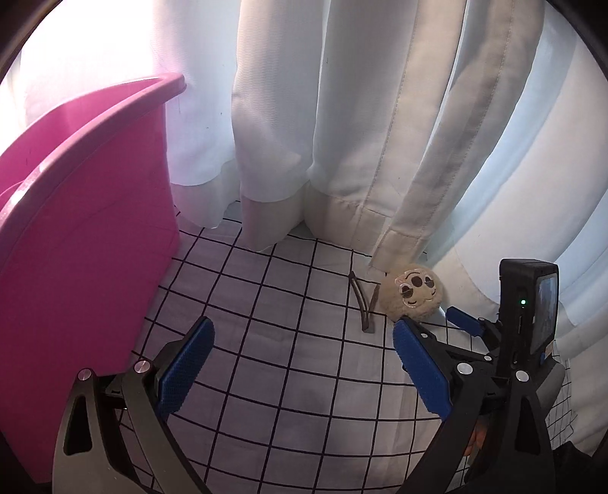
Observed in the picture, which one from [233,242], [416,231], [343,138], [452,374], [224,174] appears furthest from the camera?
[233,242]

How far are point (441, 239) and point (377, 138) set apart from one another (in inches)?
7.38

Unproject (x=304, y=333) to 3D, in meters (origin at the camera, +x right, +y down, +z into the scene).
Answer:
(-0.001, 0.079, 0.219)

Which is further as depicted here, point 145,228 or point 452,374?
point 145,228

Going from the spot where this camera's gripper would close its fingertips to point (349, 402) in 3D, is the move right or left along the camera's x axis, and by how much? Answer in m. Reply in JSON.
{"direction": "right", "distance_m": 0.042}

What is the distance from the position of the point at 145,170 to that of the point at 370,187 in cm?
19.8

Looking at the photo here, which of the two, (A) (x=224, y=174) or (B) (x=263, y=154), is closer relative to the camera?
(B) (x=263, y=154)

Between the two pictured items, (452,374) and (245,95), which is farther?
(245,95)

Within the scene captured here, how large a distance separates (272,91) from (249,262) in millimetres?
177

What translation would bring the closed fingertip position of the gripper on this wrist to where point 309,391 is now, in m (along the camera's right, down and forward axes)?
(0.005, 0.091, 0.054)

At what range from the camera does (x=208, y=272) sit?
0.241 meters

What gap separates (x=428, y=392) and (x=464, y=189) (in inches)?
6.93

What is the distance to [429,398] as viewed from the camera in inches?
2.58

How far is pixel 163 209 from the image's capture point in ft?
0.612

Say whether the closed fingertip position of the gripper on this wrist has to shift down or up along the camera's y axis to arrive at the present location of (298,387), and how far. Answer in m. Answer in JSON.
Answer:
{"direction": "down", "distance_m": 0.087}

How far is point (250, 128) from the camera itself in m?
0.173

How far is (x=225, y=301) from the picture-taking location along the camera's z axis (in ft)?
0.736

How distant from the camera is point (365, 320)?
0.773ft

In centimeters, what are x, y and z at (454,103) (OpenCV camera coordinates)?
(10.7, -10.6, 11.7)

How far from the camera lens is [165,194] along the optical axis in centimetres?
18.2

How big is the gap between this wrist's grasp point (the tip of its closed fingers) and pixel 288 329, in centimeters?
9.8

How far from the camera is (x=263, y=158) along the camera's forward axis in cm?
19.1

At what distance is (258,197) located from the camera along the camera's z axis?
217mm

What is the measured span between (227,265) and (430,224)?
0.713 feet

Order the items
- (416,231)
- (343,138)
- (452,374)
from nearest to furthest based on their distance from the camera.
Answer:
(452,374), (343,138), (416,231)

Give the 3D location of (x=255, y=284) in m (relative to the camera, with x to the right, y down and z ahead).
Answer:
(-0.052, 0.034, 0.243)

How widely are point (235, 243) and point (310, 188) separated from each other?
108mm
